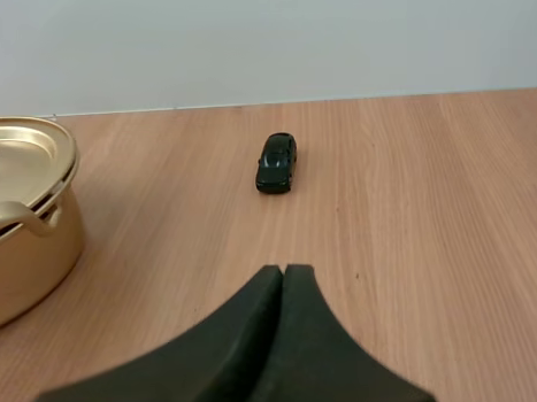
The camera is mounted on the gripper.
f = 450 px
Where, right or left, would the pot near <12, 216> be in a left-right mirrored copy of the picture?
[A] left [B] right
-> [B]
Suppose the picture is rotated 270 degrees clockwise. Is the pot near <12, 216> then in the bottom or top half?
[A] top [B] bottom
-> [B]
